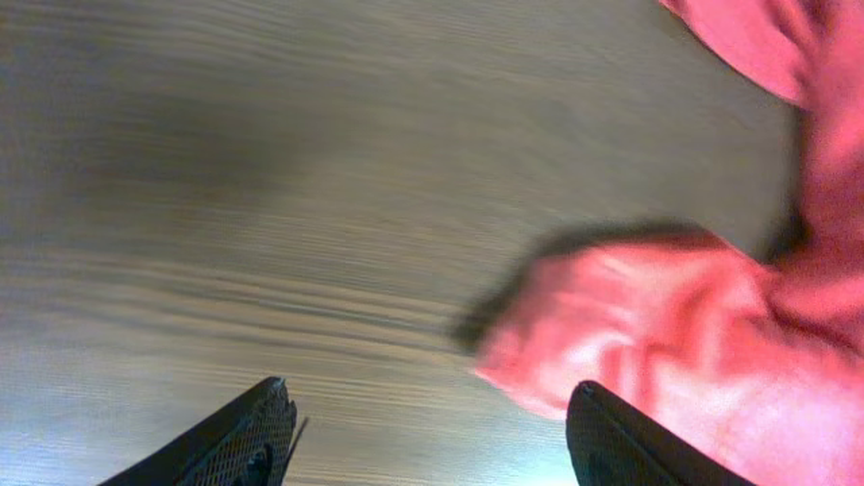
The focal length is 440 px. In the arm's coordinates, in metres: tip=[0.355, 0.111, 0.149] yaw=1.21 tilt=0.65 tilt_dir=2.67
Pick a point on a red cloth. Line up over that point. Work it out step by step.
Red cloth: at (718, 336)
Spot straight below the gripper: (405, 362)
Error right in the image ≈ 0.179 m
Error up in the image ≈ 0.015 m
Image right, in the arm's axes = (cos(yaw), sin(yaw)) = (cos(1.21), sin(1.21)) = (0.353, 0.936)
Image up, in the arm's axes = (-sin(yaw), cos(yaw)) = (-0.936, 0.353)
Move = error right × image right + error up × image up = 0.179 × (0.353, 0.936) + 0.015 × (-0.936, 0.353) = (0.049, 0.173) m
Goal = tip + move = (0.355, 0.111) + (0.049, 0.173) = (0.404, 0.284) m
Length of the move = √(0.049² + 0.173²) = 0.180 m
Lined up to begin with (within 0.02 m)? 0.180 ≥ 0.02, so no
